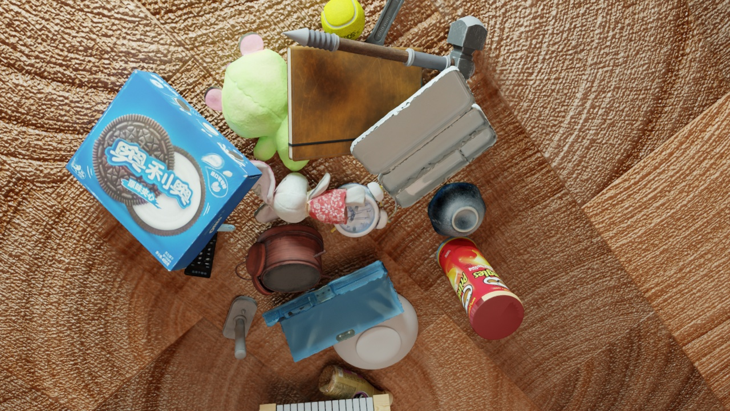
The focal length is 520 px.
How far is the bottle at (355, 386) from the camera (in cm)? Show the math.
Edges: (319, 376), (392, 401)
Actual size ~ 15.7 cm
Size in the image = sqrt((392 - 319)**2 + (401 - 376)**2) = 77 px
Distance from the camera = focal length * actual size / size in the image = 520 * 15.7 / 77 = 106.0 cm
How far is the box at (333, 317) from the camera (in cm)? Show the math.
Edges: (267, 325), (387, 271)
Actual size ~ 23.7 cm
Size in the image = sqrt((387 - 267)**2 + (325 - 271)**2) = 132 px
Distance from the camera = focal length * actual size / size in the image = 520 * 23.7 / 132 = 93.4 cm
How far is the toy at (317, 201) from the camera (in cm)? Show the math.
Edges: (251, 190), (364, 192)
Actual size ~ 18.2 cm
Size in the image = sqrt((364 - 251)**2 + (192 - 190)**2) = 113 px
Distance from the camera = focal length * actual size / size in the image = 520 * 18.2 / 113 = 83.8 cm
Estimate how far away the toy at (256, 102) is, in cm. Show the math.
Edges: (225, 70), (308, 161)
Actual size ~ 18.9 cm
Size in the image = sqrt((308 - 225)**2 + (161 - 70)**2) = 123 px
Distance from the camera = focal length * actual size / size in the image = 520 * 18.9 / 123 = 79.9 cm
